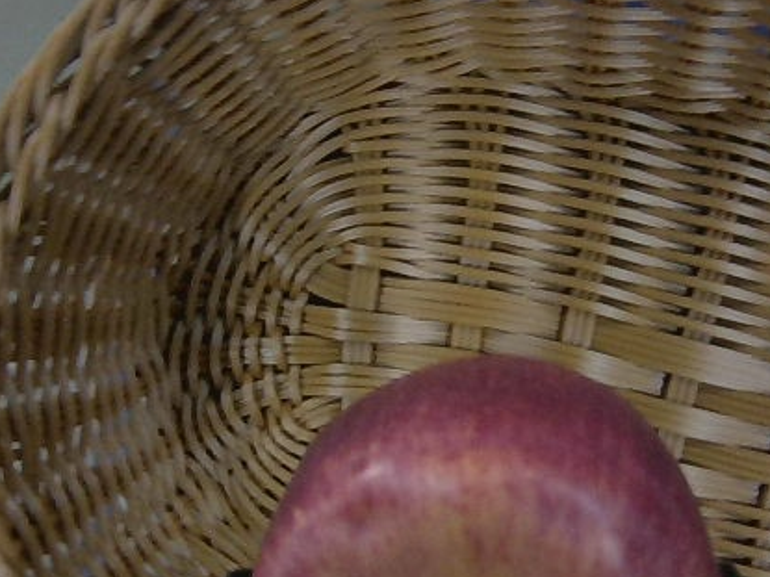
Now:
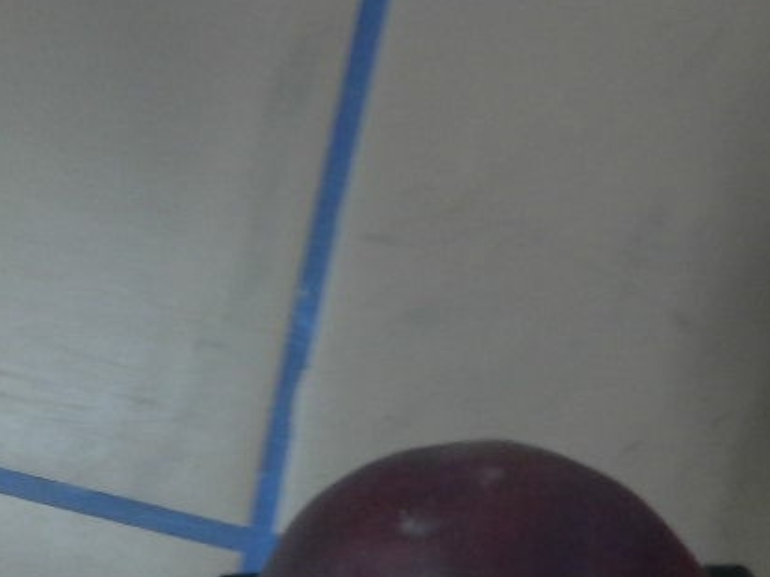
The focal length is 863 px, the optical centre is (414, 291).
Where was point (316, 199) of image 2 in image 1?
out of view
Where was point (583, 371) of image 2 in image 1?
out of view
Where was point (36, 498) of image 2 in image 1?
out of view
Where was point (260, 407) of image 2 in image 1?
out of view
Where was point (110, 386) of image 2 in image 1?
out of view
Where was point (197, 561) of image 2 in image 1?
out of view
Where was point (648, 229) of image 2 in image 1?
out of view
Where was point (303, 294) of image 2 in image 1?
out of view
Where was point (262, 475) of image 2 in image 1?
out of view
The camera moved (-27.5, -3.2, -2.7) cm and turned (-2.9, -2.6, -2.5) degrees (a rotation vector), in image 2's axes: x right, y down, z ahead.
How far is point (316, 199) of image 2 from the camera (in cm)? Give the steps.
Match in image 1: out of view, so can't triangulate
Depth ≈ 30.8 cm
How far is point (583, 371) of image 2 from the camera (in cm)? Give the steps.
Match in image 1: out of view, so can't triangulate
Depth ≈ 30.6 cm
